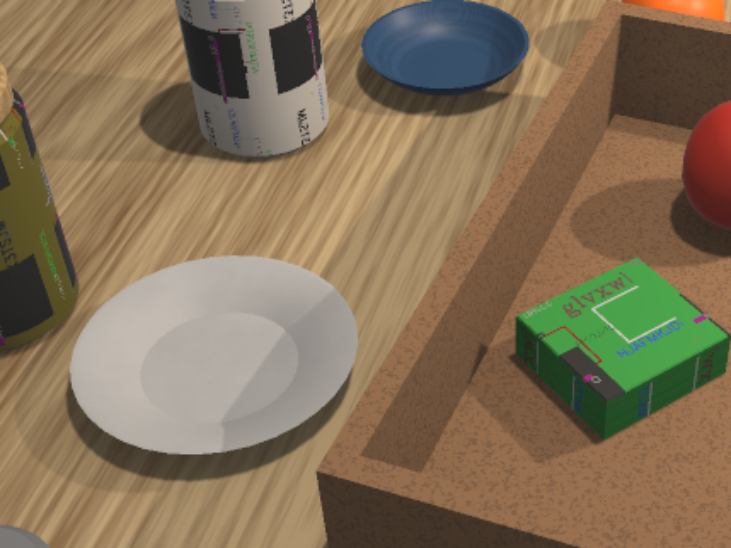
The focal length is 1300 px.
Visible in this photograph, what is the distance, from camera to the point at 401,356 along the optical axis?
573 millimetres

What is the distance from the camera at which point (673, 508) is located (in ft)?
1.923

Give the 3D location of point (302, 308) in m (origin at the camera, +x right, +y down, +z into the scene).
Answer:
(-0.033, 0.019, 0.698)

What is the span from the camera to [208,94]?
79.6cm

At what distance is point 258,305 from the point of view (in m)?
0.709

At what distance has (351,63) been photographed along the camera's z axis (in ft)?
2.942

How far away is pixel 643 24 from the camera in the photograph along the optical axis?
77.8cm

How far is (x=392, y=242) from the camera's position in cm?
75.1

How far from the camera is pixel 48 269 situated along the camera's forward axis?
69.1 centimetres

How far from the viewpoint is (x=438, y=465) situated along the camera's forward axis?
24.33 inches
